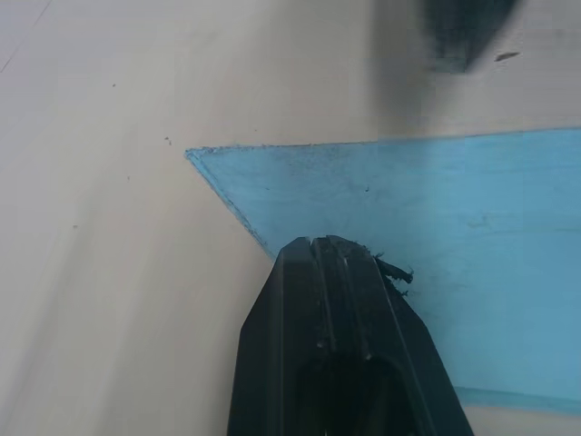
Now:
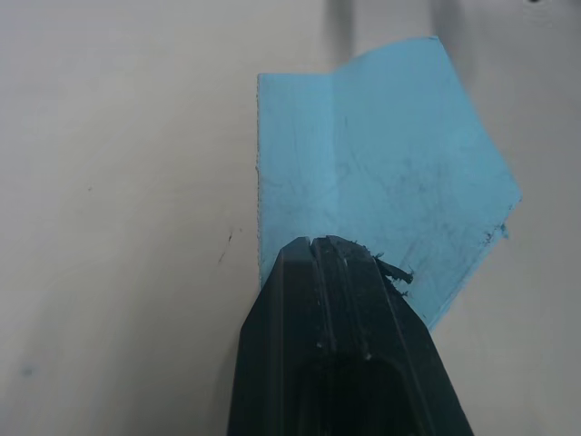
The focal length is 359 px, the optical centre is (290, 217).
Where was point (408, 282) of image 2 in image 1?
moved
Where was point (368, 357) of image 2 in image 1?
on the gripper
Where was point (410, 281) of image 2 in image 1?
moved
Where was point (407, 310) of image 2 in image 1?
on the gripper
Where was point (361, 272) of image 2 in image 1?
on the gripper
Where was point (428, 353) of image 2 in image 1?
on the gripper
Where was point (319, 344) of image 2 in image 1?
on the gripper
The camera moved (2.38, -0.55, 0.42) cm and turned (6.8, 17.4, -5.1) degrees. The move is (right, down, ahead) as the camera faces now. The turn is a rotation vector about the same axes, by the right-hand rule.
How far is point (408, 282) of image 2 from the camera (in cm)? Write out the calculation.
In image 1: it moved, so can't triangulate
Depth ~ 9.1 cm
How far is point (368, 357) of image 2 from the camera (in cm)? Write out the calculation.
In image 1: it moves with the camera, so can't triangulate
Depth ~ 5.5 cm
